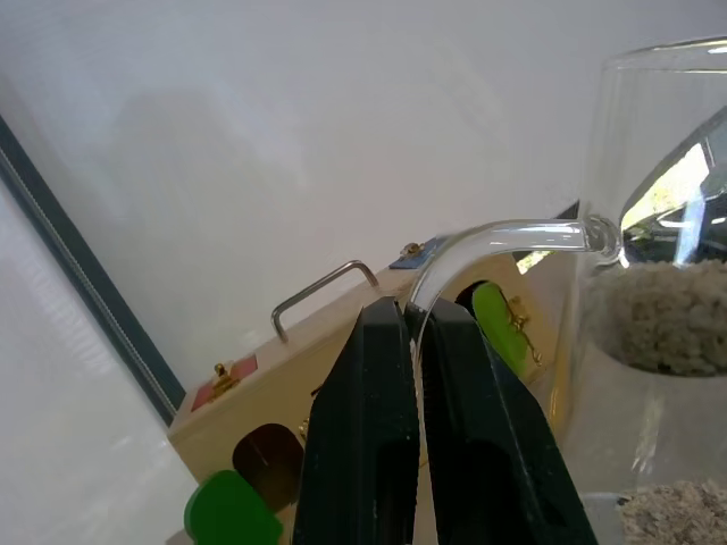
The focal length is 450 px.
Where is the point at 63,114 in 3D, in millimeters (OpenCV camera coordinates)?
(-423, -227, 620)

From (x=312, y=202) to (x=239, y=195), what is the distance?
0.115 meters

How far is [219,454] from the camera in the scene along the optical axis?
320 mm

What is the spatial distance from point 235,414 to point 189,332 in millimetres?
375

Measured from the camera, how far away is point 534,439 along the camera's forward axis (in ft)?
0.203

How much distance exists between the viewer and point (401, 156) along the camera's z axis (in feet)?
2.506

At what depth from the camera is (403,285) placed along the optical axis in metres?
0.357

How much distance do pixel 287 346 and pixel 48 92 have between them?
54.9 centimetres

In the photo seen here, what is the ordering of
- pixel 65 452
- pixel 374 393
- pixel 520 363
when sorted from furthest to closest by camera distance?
1. pixel 65 452
2. pixel 520 363
3. pixel 374 393

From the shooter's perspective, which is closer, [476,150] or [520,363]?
[520,363]

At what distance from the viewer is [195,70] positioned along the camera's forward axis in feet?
2.193

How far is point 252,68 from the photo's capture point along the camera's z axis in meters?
0.691

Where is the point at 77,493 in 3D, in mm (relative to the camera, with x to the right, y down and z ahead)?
(-376, 286, 580)

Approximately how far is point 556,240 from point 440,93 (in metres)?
0.765

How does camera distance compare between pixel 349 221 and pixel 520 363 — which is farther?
pixel 349 221

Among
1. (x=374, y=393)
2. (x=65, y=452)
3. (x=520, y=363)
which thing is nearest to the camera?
(x=374, y=393)

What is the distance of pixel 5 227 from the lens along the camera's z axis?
601 mm

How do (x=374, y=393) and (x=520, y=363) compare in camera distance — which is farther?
(x=520, y=363)

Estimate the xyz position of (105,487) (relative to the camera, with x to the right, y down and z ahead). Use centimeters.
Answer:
(-34.7, 28.4, 59.2)

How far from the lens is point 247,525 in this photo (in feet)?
0.987

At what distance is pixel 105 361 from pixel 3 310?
0.464 feet

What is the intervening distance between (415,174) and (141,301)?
47.8cm

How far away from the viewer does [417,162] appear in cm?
77.2
